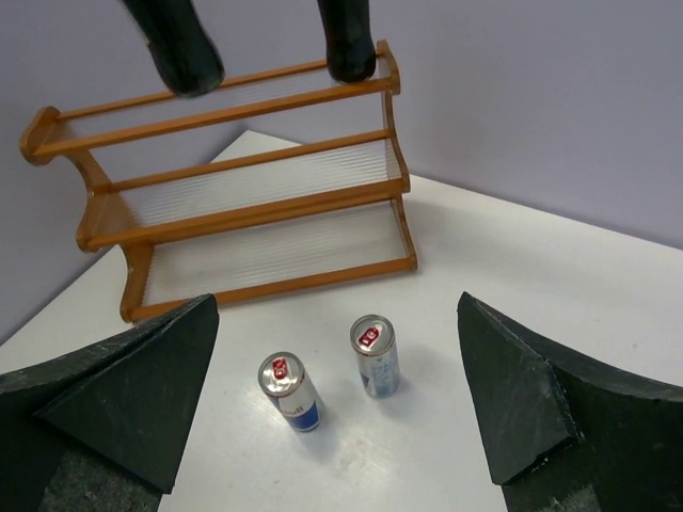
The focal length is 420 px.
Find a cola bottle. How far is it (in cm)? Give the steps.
Position in the image: (186, 58)
Opposite edges: (152, 53), (202, 28)
Span in pixels = √((202 − 152)² + (53 − 28)²) = 56 px
Real span ≈ 5.3 cm
Depth = focal length × real span / span in pixels = 420 × 5.3 / 56 = 39.8 cm
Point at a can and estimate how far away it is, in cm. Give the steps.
Position in the image: (374, 338)
Opposite edges: (358, 358), (396, 353)
Span in pixels = √((396 − 358)² + (358 − 353)²) = 38 px
Real span ≈ 4.5 cm
Depth = focal length × real span / span in pixels = 420 × 4.5 / 38 = 49.7 cm
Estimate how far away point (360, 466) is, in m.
0.515
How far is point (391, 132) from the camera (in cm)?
65.1
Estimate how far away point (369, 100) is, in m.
0.788
